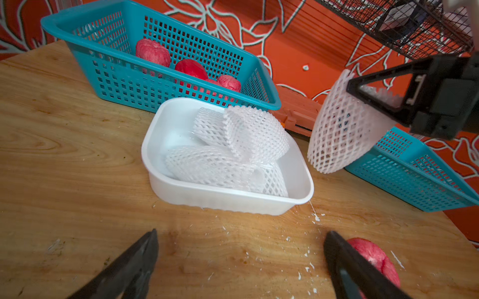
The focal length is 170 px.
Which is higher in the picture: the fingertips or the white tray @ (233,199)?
the white tray @ (233,199)
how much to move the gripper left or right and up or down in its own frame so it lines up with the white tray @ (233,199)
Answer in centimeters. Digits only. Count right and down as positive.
-1.1, 6.0
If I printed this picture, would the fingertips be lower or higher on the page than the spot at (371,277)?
higher
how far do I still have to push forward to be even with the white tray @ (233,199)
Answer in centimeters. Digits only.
9.3
